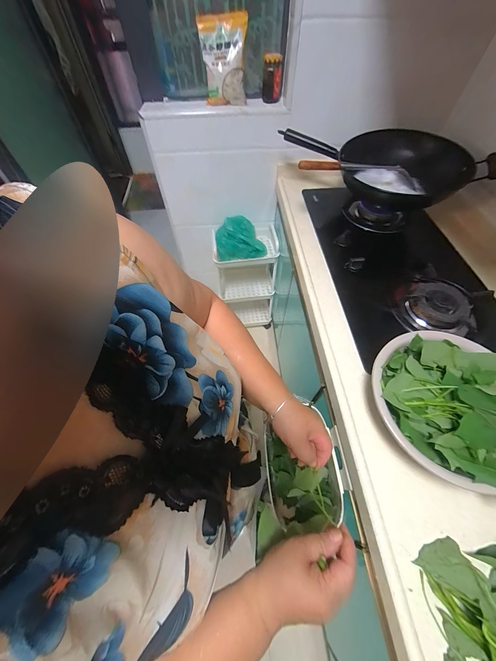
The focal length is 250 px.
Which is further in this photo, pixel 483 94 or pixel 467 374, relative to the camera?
pixel 483 94

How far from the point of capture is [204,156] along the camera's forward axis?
1.073 meters

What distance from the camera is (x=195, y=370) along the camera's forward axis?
25.5 centimetres

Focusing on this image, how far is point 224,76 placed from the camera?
80.0 cm

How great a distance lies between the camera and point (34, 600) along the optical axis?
130 mm

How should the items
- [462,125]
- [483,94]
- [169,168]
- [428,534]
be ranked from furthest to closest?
[169,168] → [462,125] → [483,94] → [428,534]

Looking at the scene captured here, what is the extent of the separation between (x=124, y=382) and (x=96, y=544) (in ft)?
0.337

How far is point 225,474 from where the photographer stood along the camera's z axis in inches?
10.12

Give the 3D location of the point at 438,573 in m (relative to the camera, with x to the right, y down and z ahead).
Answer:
(0.277, 0.354, 0.360)

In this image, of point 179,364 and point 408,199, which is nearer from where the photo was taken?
point 179,364

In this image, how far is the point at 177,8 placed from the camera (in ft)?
2.494

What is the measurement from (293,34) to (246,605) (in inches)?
50.71

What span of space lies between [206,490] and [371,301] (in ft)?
3.025

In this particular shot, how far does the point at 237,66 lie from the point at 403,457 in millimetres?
1175

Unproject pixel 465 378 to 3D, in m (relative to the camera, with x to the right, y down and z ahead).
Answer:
(0.361, 0.079, 0.411)

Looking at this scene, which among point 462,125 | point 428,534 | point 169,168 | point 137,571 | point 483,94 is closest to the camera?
point 137,571

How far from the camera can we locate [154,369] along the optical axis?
0.218 meters

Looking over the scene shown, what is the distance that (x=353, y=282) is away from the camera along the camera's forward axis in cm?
96.4

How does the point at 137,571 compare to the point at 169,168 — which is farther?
the point at 169,168

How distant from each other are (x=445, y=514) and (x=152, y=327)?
0.544m

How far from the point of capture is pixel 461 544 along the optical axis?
1.271ft

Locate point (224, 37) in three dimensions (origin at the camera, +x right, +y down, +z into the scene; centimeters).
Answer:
(-7.3, -90.9, 76.7)

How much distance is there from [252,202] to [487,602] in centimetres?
130.3
